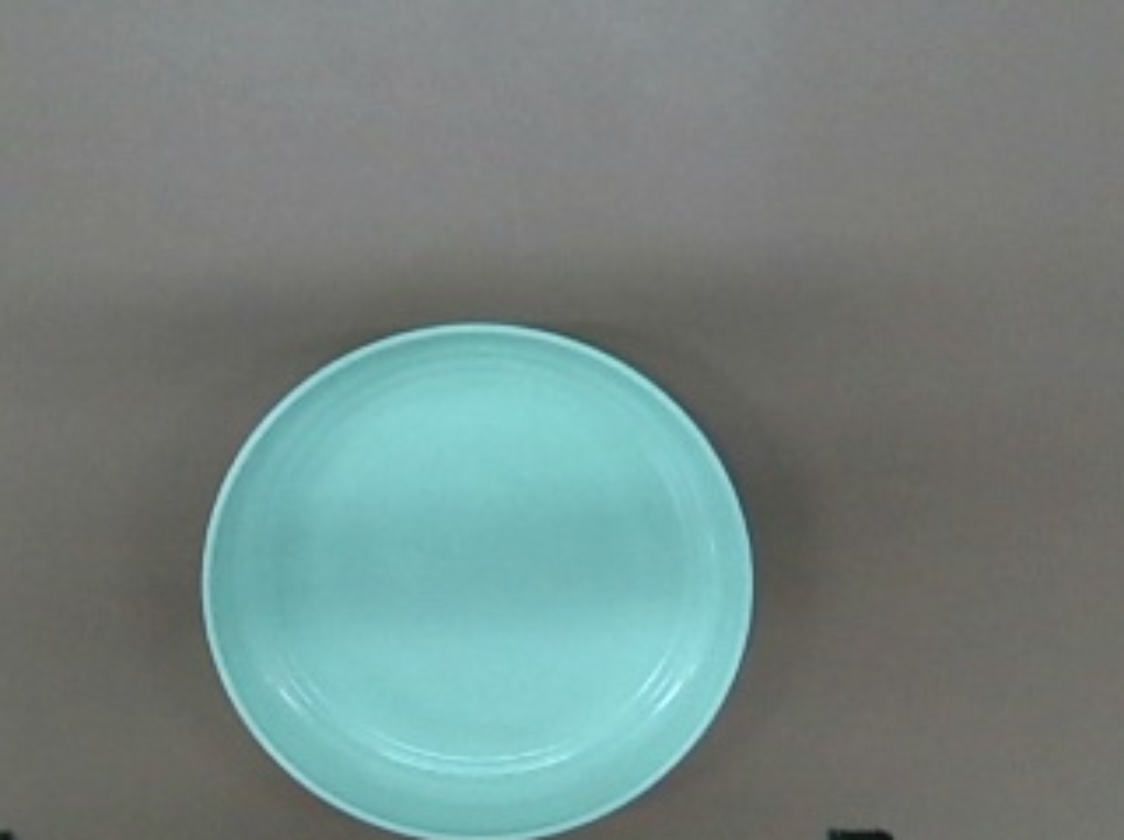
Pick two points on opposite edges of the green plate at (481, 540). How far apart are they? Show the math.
Real size ≈ 19.6 cm
Edges: (204, 584), (751, 584)
Apparent size = 751 - 204 = 547 px
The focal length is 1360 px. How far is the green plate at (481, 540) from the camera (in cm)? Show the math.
Depth = focal length * real size / apparent size = 1360 * 19.6 / 547 = 48.7 cm
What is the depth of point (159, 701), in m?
0.518
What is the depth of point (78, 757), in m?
0.522
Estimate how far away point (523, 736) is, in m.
0.515
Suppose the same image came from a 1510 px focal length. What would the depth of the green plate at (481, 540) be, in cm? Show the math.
Depth = focal length * real size / apparent size = 1510 * 19.6 / 547 = 54.1 cm
